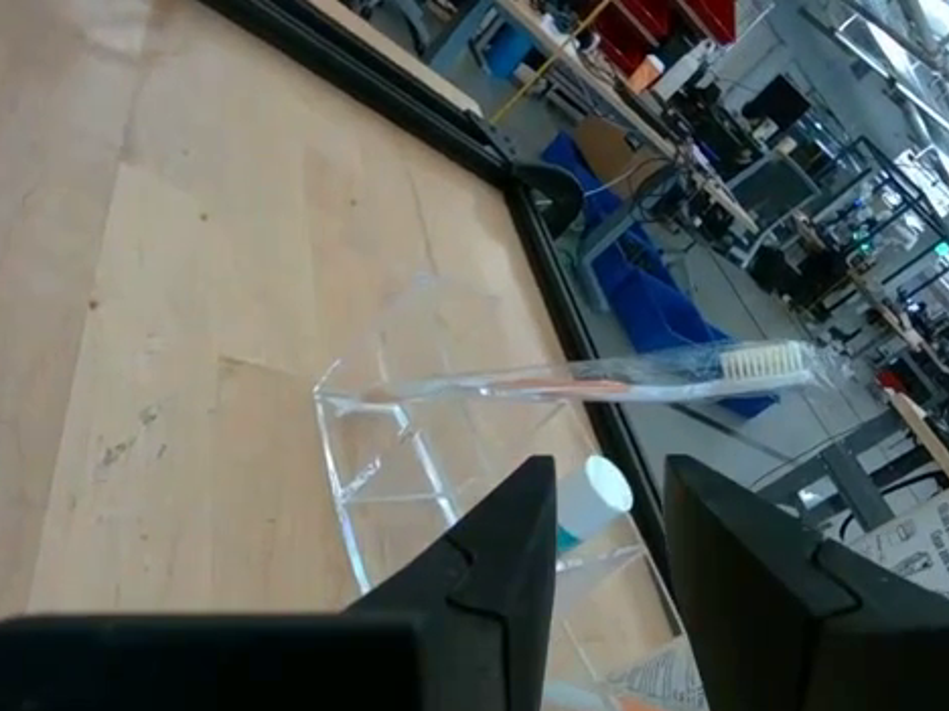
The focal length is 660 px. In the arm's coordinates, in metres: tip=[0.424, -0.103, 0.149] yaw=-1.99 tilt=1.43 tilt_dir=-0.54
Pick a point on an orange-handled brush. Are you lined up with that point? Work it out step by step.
Orange-handled brush: pixel (591, 375)
Spot straight below the gripper: below the picture
Offset right in the picture ≈ 0.051 m
Offset up in the picture ≈ 0.142 m
Picture right, in the arm's axes = (cos(yaw), sin(yaw)) = (cos(-1.99), sin(-1.99)) = (-0.407, -0.913)
Picture up, in the arm's axes = (-sin(yaw), cos(yaw)) = (0.913, -0.407)
Move = offset right · picture right + offset up · picture up = 0.051 · (-0.407, -0.913) + 0.142 · (0.913, -0.407) = (0.109, -0.104) m
Target = tip + move = (0.424, -0.103) + (0.109, -0.104) = (0.533, -0.207) m
Distance to move = √(0.109² + (-0.104)²) = 0.151 m
Lined up (within 0.02 m)? 0.151 ≥ 0.02, so no
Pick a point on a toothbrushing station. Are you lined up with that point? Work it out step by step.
Toothbrushing station: pixel (390, 456)
Spot straight below the gripper: below the picture
Offset right in the picture ≈ 0.015 m
Offset up in the picture ≈ 0.149 m
Picture right, in the arm's axes = (cos(yaw), sin(yaw)) = (cos(-1.99), sin(-1.99)) = (-0.407, -0.913)
Picture up, in the arm's axes = (-sin(yaw), cos(yaw)) = (0.913, -0.407)
Move = offset right · picture right + offset up · picture up = 0.015 · (-0.407, -0.913) + 0.149 · (0.913, -0.407) = (0.130, -0.074) m
Target = tip + move = (0.424, -0.103) + (0.130, -0.074) = (0.554, -0.177) m
Distance to move = √(0.130² + (-0.074)²) = 0.150 m
Lined up (within 0.02 m)? 0.150 ≥ 0.02, so no
